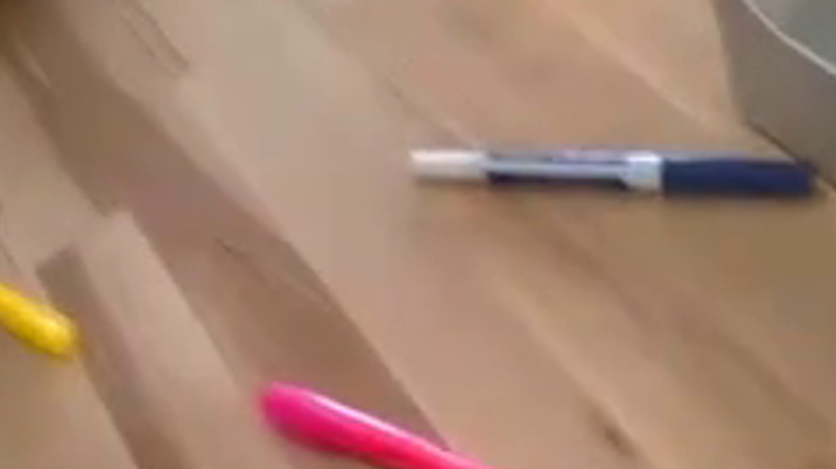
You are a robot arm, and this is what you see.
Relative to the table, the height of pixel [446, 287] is 0 centimeters.
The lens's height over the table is 30 centimeters.
